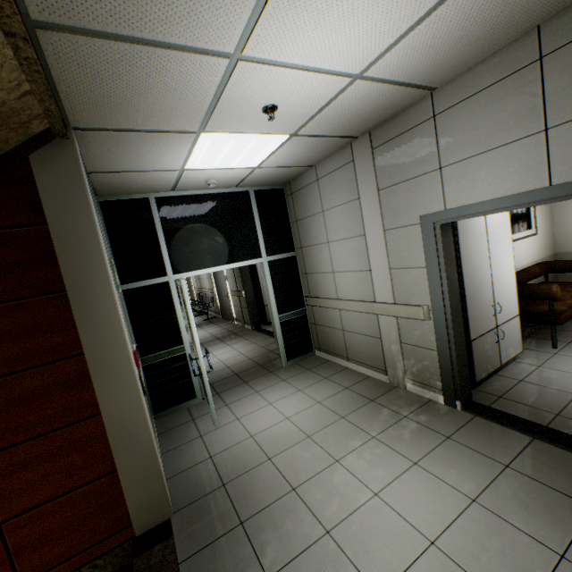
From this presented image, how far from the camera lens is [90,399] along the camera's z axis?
2242 millimetres

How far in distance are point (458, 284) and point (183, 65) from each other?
3.13 metres

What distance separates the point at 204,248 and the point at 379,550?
407 cm

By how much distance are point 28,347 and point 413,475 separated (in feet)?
10.5

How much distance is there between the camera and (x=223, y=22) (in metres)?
1.47

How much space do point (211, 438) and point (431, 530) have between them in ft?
8.16

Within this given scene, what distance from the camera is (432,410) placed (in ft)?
10.7

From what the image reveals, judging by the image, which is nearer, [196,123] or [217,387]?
[196,123]

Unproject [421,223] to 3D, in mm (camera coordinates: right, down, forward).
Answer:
(1460, -670, 3084)

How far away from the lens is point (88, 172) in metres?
3.02

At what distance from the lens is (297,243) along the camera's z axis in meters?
5.36

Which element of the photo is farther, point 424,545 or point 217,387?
point 217,387

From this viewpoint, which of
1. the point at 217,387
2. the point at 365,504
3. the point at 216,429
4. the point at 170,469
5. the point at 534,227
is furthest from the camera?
the point at 534,227

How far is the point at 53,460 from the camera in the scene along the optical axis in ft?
7.00

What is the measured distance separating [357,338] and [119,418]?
10.7ft

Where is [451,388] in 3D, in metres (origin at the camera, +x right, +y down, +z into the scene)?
(1.86, 1.15, 3.21)

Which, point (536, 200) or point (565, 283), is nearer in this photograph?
point (536, 200)

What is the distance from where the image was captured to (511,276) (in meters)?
3.84

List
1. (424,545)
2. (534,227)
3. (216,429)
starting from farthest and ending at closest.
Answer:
(534,227)
(216,429)
(424,545)

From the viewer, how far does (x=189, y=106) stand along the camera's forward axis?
2168 mm

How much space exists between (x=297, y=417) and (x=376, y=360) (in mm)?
1433

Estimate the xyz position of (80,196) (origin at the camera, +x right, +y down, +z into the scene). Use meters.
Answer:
(-1.56, -0.68, 2.17)

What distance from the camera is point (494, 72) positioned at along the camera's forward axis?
228 centimetres
